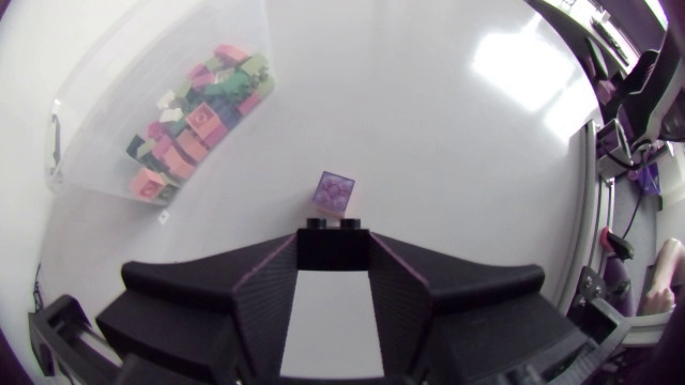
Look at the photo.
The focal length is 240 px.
Let me know the depth of the surface at (431, 206). Tell me briefly. Close to 24.8 centimeters.
Give me the depth of the surface at (258, 208). Tell me briefly. 25.9 centimeters from the camera.
Where along the depth axis is the surface at (529, 142), counting from the camera? Tell me briefly. Approximately 26.7 centimeters.
I'd like the distance from the camera to the surface at (137, 132). Answer in a sentence. It's 16.2 centimeters away.
Judging from the image, how far is the surface at (334, 140) from the surface at (137, 132)? Tell me briefly. Roughly 21.2 centimeters in a straight line.
